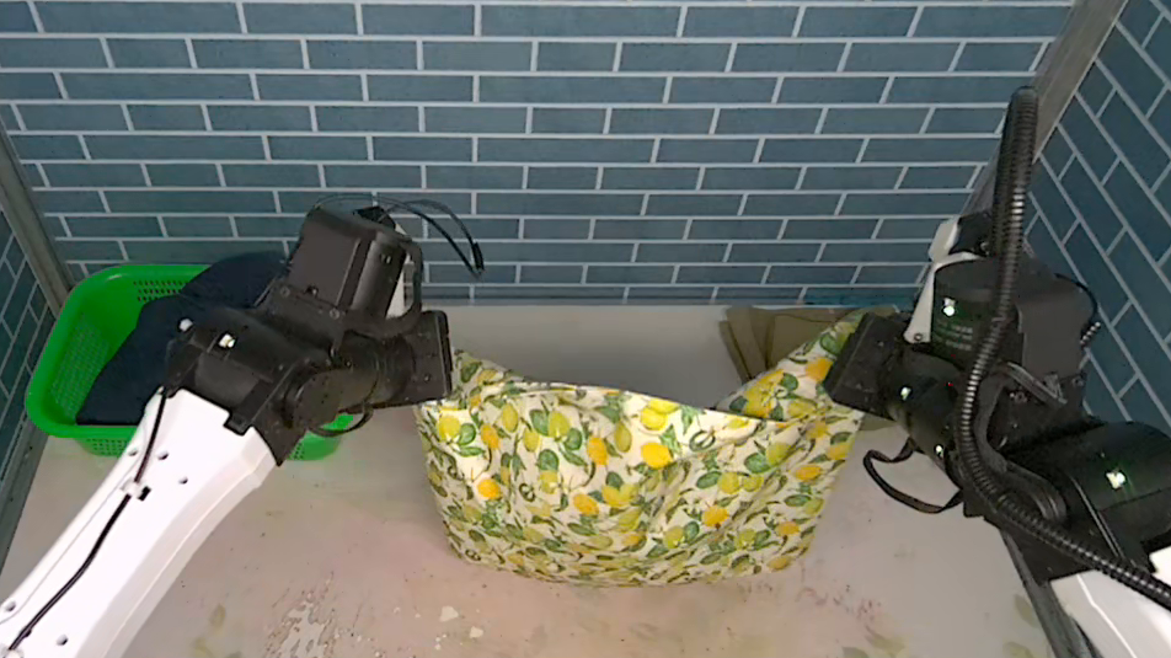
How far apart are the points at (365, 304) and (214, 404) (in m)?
0.12
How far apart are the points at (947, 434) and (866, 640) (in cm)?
51.0
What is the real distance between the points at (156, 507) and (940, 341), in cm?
43.1
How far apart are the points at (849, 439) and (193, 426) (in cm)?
55.9
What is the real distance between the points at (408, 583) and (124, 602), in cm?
54.6
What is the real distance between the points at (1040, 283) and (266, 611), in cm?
76.0
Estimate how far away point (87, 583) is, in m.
0.44
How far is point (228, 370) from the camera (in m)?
0.50
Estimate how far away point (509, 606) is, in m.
0.96
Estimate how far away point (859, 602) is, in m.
0.96
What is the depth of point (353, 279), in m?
0.55
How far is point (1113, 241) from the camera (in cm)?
93.7
